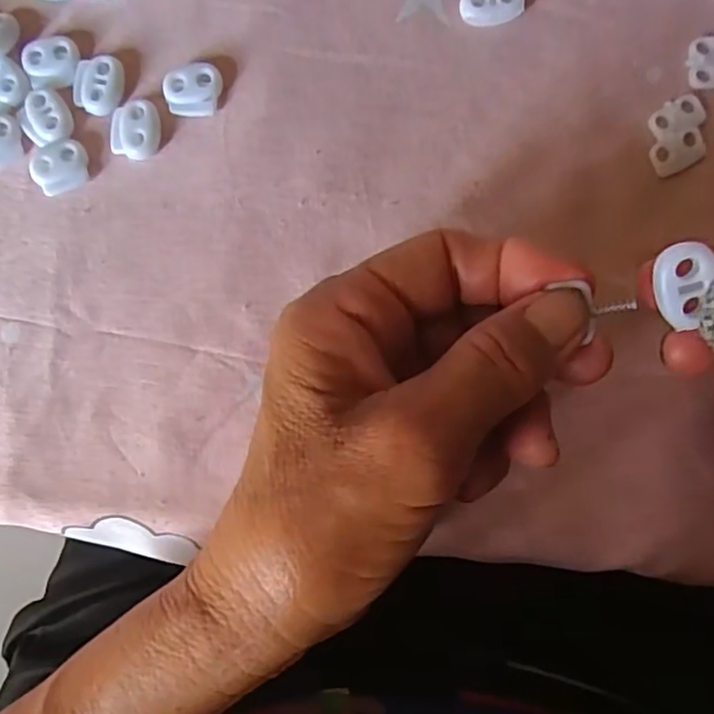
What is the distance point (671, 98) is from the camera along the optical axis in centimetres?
24.6

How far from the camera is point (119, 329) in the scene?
0.780 ft

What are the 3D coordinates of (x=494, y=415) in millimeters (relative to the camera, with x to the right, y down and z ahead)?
(33, 15, 163)

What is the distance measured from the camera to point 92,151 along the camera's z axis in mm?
248

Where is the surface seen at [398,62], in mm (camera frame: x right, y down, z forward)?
(14, -108, 251)

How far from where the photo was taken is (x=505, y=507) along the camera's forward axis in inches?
8.89

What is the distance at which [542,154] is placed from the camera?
0.244m

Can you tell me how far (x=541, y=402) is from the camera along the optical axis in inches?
6.96

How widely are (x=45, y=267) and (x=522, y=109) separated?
18.6cm

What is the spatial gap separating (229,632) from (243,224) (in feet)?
0.484

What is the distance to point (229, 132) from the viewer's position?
24.8cm

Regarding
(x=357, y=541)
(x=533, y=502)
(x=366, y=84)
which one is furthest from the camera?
(x=366, y=84)

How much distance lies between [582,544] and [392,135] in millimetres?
161

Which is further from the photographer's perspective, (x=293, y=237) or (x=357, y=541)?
(x=293, y=237)

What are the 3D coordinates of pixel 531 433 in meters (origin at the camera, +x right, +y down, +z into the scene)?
(0.046, 0.021, 0.176)

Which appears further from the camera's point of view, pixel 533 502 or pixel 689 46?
pixel 689 46

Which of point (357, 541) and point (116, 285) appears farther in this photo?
point (116, 285)

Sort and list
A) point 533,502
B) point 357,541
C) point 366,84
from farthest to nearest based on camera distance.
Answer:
point 366,84
point 533,502
point 357,541

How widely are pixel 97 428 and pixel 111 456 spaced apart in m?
0.012

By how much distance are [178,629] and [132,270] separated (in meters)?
0.138

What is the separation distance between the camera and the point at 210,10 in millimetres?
254

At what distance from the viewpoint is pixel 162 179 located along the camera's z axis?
24.6cm
